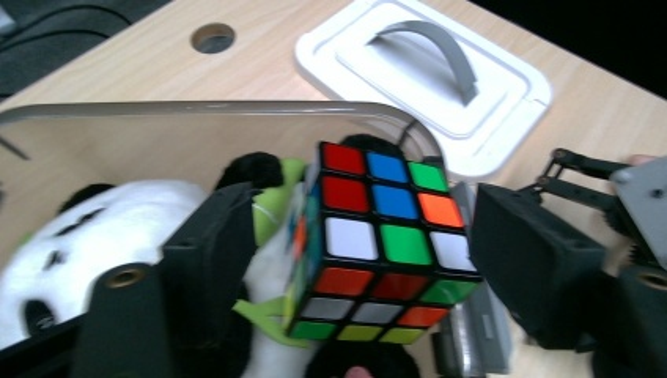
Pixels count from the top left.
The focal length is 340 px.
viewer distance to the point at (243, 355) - 14 cm
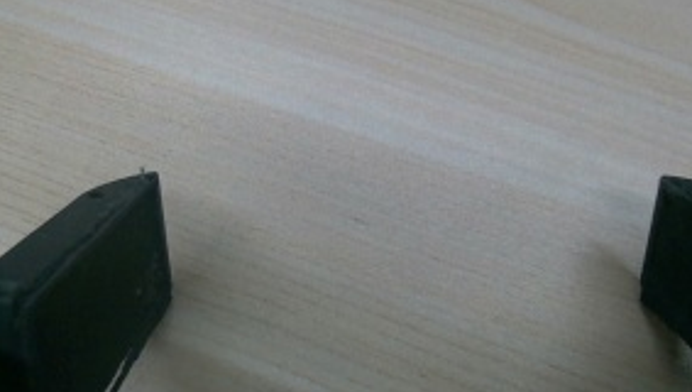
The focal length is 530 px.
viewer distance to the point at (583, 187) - 11 cm
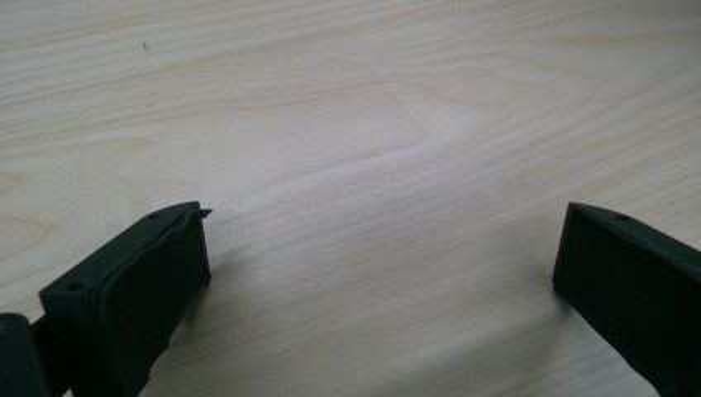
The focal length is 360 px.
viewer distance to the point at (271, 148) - 12 cm
